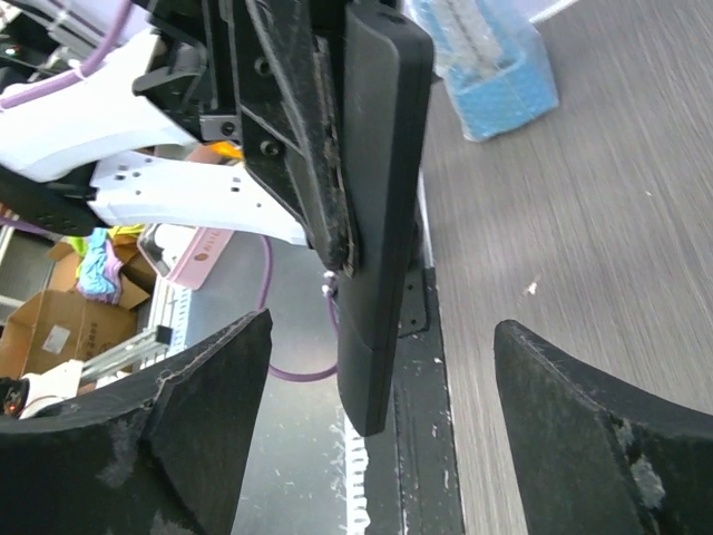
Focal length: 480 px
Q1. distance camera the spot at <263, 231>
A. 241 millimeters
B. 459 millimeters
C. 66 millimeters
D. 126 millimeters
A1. B. 459 millimeters

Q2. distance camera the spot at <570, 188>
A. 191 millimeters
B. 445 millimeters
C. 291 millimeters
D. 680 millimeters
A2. B. 445 millimeters

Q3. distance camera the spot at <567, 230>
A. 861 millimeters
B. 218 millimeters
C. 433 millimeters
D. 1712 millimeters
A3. C. 433 millimeters

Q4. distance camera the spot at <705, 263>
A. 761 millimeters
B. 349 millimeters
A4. B. 349 millimeters

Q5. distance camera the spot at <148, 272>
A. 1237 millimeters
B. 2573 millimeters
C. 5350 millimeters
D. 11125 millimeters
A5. B. 2573 millimeters

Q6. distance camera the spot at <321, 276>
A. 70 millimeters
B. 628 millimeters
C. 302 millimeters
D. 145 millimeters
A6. B. 628 millimeters

